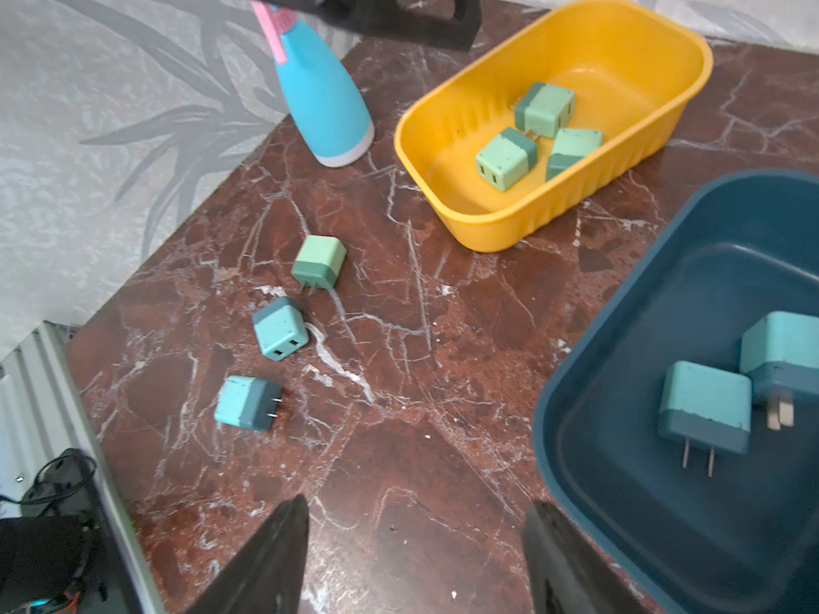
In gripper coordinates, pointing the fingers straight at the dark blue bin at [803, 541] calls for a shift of 22.0 cm to the right and 11.3 cm down.
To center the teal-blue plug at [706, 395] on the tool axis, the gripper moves 18.0 cm to the right and 5.7 cm down.
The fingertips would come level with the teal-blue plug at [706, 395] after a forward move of 11.8 cm.
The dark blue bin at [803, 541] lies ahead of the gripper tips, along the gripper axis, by 6.8 cm.
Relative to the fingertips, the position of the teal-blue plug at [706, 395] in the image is higher.
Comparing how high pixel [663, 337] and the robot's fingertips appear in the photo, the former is higher.
